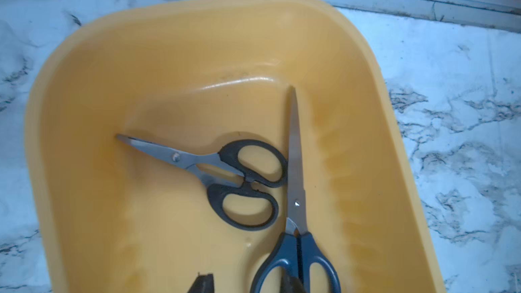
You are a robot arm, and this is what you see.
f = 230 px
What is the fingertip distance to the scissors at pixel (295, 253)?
about 2.8 inches
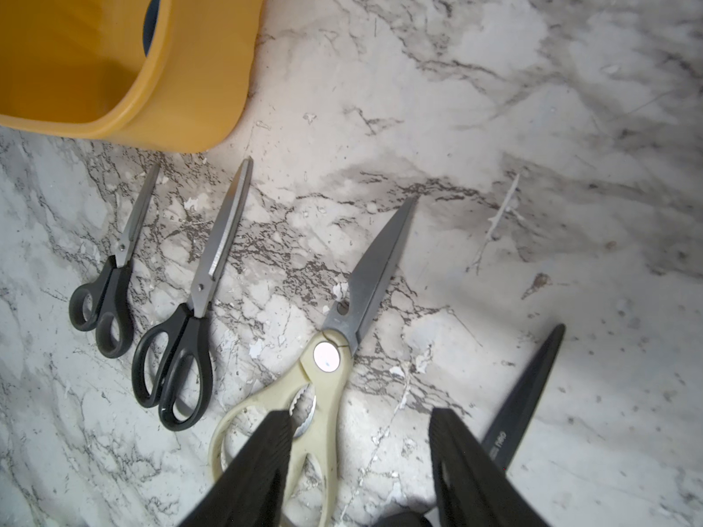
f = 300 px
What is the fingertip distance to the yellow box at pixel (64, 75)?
about 10.1 inches
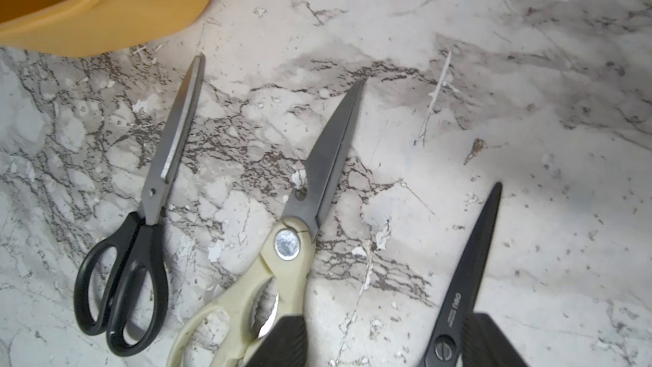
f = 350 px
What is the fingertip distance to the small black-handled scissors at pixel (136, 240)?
about 6.8 inches
